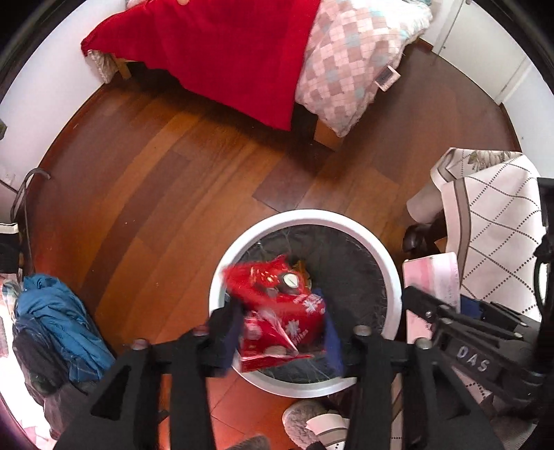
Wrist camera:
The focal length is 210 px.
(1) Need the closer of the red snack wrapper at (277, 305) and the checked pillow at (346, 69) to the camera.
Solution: the red snack wrapper
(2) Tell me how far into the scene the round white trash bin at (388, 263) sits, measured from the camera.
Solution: roughly 24.9 centimeters
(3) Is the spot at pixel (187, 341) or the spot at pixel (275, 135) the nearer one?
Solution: the spot at pixel (187, 341)
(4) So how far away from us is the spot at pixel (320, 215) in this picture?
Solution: roughly 26.9 centimeters
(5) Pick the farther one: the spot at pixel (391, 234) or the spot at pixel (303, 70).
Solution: the spot at pixel (391, 234)
